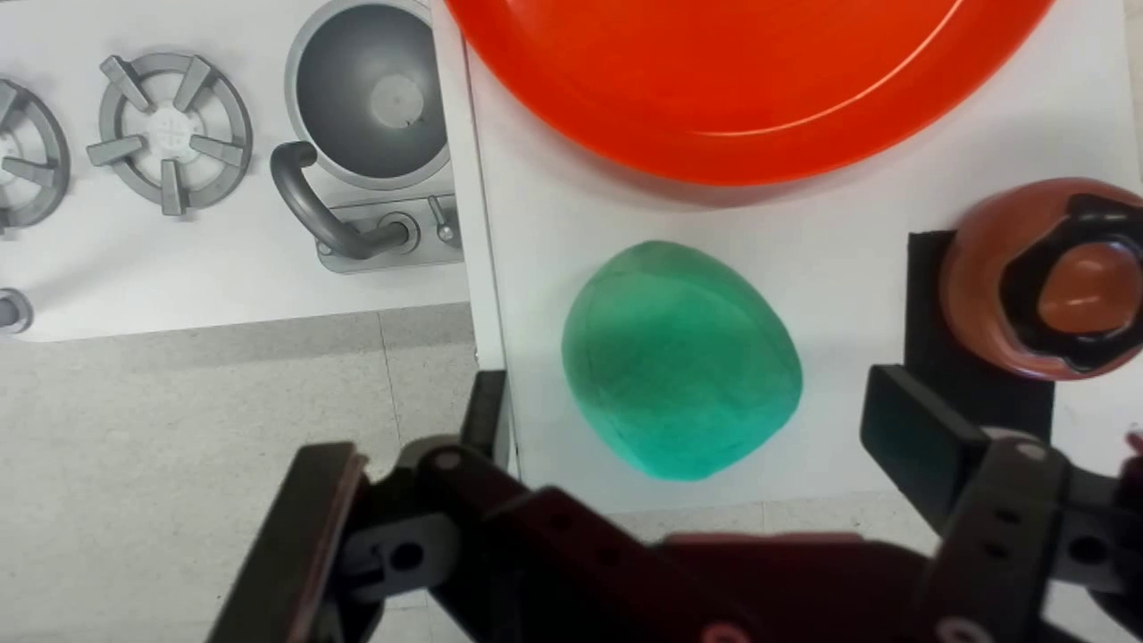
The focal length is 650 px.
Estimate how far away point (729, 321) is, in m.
0.164
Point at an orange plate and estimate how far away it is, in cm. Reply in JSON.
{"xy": [724, 92], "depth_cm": 19.5}
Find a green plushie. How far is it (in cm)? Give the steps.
Position in the image: (680, 355)
Endpoints: (600, 269), (750, 451)
Size in the image = √((750 − 600)² + (451 − 269)²) = 236 px
Physical size ≈ 6.2 cm
Distance from the camera = focal length × physical size / size in the image = 650 × 6.2 / 236 = 17.1 cm
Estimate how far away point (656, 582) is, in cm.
7.8
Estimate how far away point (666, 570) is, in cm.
8.0
